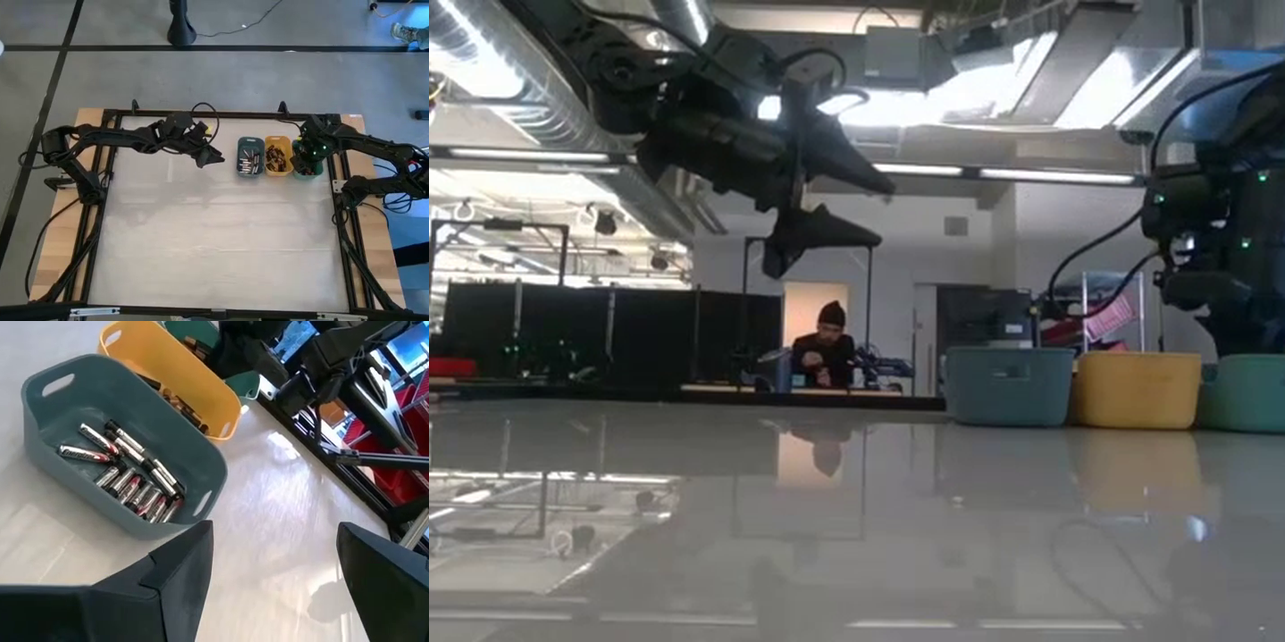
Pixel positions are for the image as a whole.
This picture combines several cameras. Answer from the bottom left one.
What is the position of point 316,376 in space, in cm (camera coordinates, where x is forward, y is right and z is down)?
(46.9, 16.9, -17.6)

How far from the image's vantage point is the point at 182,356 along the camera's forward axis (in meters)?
0.345

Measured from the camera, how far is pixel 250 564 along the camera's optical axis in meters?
0.320

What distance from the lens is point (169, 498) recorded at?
0.287 meters

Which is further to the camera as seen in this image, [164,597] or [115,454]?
[115,454]

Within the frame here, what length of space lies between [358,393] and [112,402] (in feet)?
2.542

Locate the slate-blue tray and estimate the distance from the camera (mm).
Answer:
(122, 473), 270 mm

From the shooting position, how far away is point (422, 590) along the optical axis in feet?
0.186

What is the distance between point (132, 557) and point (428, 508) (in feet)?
1.982

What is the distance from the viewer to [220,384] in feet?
1.168

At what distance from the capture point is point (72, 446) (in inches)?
10.20

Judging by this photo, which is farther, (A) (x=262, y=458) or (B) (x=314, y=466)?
(B) (x=314, y=466)

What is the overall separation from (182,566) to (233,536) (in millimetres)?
257

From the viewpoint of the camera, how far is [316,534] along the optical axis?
0.426 meters

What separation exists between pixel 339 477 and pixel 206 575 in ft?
1.794

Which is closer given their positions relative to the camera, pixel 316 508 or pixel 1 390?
pixel 1 390

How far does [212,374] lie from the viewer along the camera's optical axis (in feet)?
1.153

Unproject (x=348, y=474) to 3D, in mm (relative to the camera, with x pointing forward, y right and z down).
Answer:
(579, 280, -14)
